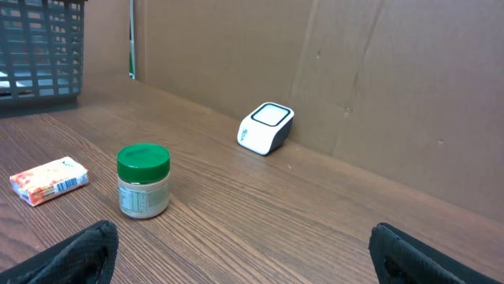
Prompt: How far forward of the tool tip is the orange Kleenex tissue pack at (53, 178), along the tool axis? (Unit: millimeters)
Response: 226 mm

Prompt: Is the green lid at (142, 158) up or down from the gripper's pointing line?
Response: down

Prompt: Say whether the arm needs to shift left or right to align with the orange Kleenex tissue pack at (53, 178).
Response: left

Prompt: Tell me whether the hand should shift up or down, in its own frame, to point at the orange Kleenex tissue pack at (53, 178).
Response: down

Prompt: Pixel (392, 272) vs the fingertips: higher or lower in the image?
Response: lower

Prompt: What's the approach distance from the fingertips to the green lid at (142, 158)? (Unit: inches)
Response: 8.6 in

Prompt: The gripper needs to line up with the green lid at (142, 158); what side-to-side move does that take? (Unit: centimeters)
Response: left 13.9 cm

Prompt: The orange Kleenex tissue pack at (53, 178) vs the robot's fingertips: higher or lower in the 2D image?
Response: higher

